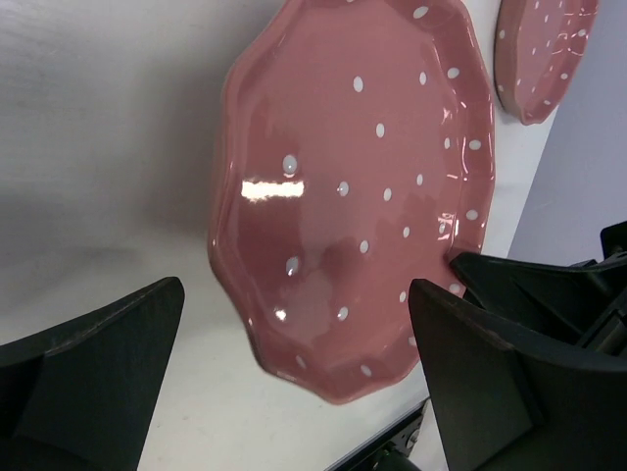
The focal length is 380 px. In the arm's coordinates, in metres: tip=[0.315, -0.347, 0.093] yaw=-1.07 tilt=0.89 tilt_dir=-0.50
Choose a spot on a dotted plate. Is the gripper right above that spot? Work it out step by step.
Dotted plate: pixel (543, 34)
Spot straight below the gripper: (202, 233)
Error right in the picture ≈ 0.378 m
Error up in the picture ≈ 0.102 m
Picture right, in the arm's axes = (cos(yaw), sin(yaw)) = (cos(-1.07), sin(-1.07)) = (0.480, -0.877)
Picture up, in the arm's axes = (-sin(yaw), cos(yaw)) = (0.877, 0.480)
Move = error right * picture right + error up * picture up = 0.378 * (0.480, -0.877) + 0.102 * (0.877, 0.480) = (0.271, -0.283) m
Target = tip + move = (0.315, -0.347) + (0.271, -0.283) = (0.586, -0.630) m
Distance to move = sqrt(0.271^2 + (-0.283)^2) = 0.392 m
Lined up (within 0.02 m)? 0.392 >= 0.02, so no
